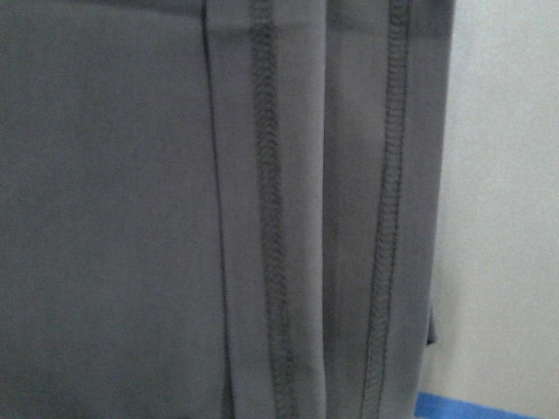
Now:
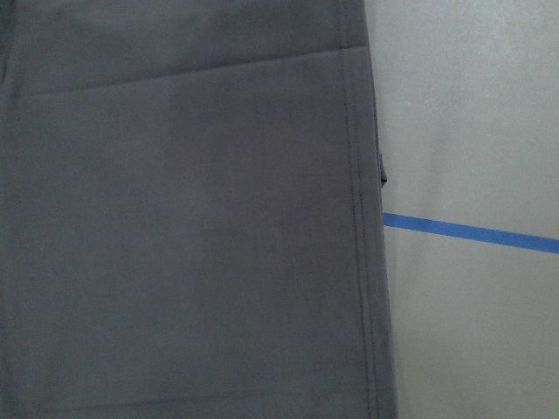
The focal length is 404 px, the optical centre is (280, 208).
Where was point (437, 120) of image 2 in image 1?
[524, 224]
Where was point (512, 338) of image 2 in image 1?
out of view
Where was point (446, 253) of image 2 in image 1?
out of view
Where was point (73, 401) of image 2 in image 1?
out of view
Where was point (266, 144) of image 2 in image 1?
[186, 217]
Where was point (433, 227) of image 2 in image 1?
out of view
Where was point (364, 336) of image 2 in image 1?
out of view
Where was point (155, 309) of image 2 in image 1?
out of view
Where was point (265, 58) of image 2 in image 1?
[212, 12]
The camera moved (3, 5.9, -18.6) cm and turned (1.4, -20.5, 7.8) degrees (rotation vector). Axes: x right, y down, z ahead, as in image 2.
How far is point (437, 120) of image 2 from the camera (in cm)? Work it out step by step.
Same point in image 1: (524, 224)
Lens distortion: small
Corrected for the turn = (524, 224) rotated by (-1.4, 20.5, -7.8) degrees = (791, 184)
Shift in x = 791 - 437 = 354 px
Pixels from centre = 791 - 280 = 511 px
Depth = (focal length * move right - pixels from centre * move ahead) / shift = (404 * 3 - 511 * (-18.6)) / 354 = (1212 - (-9504.6)) / 354 = 10716.6 / 354 = 30.3 cm
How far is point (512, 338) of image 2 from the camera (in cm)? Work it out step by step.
Same point in image 1: out of view, so can't triangulate
Estimated depth ≈ 29.3 cm
